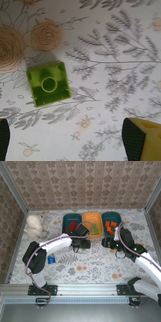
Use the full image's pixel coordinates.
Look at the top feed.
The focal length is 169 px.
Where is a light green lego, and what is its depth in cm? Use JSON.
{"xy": [48, 83], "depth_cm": 14.1}
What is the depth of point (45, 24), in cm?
15.4
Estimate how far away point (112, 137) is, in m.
0.18
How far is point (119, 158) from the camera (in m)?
0.19
